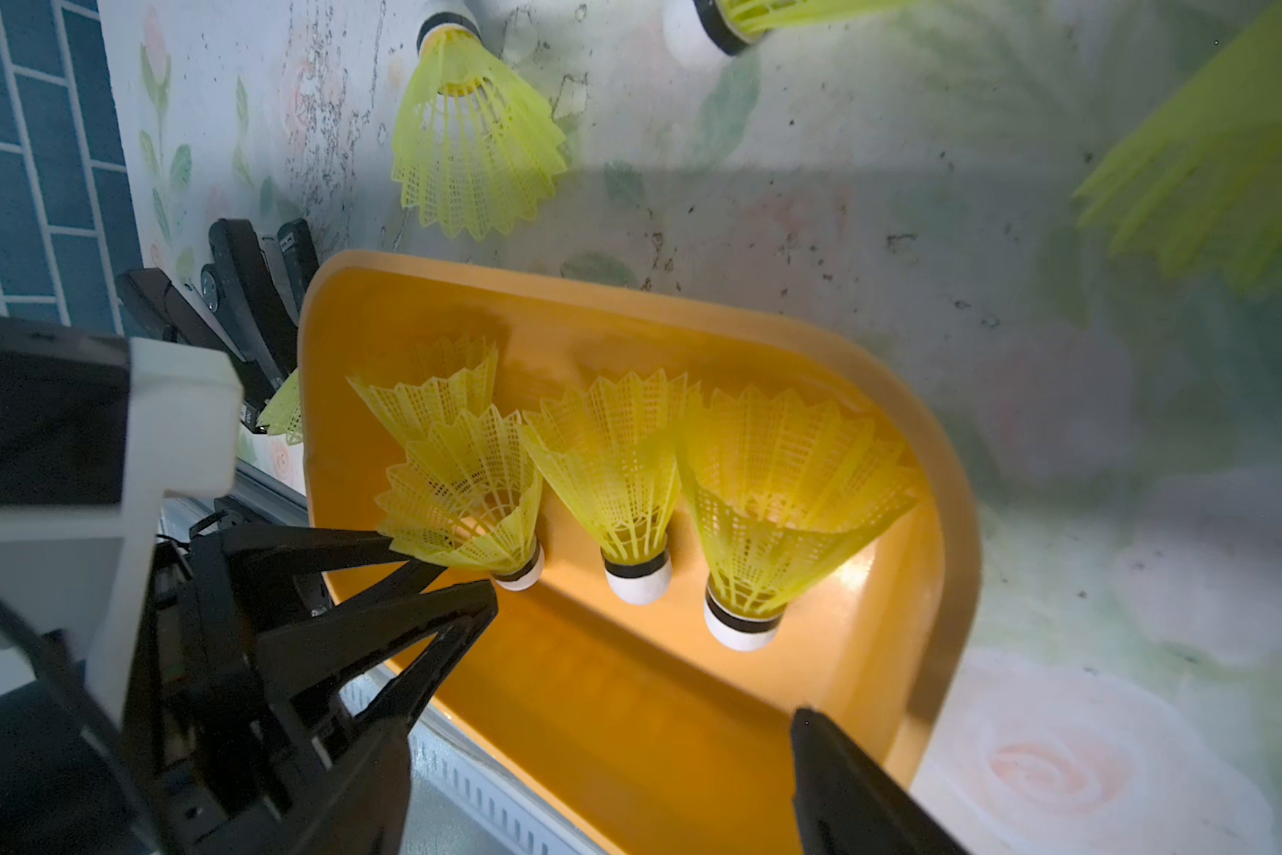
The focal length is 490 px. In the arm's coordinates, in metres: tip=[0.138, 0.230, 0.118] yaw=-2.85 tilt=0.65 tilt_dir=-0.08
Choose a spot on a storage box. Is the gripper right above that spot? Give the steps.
Storage box: at (941, 533)
Going straight down, the gripper lands at: (723, 580)
Gap right in the picture ≈ 0.050 m
Gap up in the picture ≈ 0.036 m
Picture right, in the arm's axes = (cos(yaw), sin(yaw)) = (cos(-2.85), sin(-2.85)) = (-0.958, -0.287)
Picture up, in the arm's axes = (-sin(yaw), cos(yaw)) = (0.287, -0.958)
Move = gap right · picture right + gap up · picture up = 0.050 · (-0.958, -0.287) + 0.036 · (0.287, -0.958) = (-0.038, -0.049) m
Target = tip + move = (0.138, 0.230) + (-0.038, -0.049) = (0.100, 0.181) m
Distance to move = √((-0.038)² + (-0.049)²) = 0.062 m
Lined up (within 0.02 m)? 0.062 ≥ 0.02, so no
